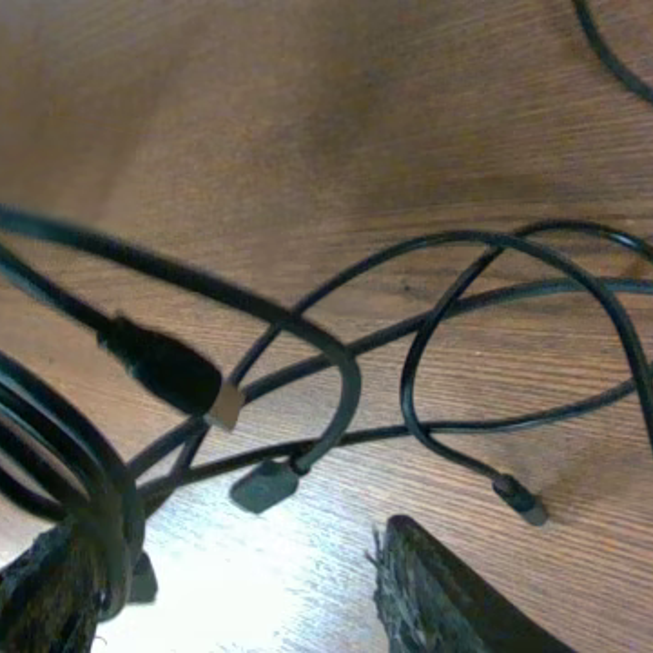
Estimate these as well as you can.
how far left-right is the plug at (512, 490) relative to the hand
Right: 9 cm.
How much distance separates the camera from the plug at (512, 490)?
21 cm.
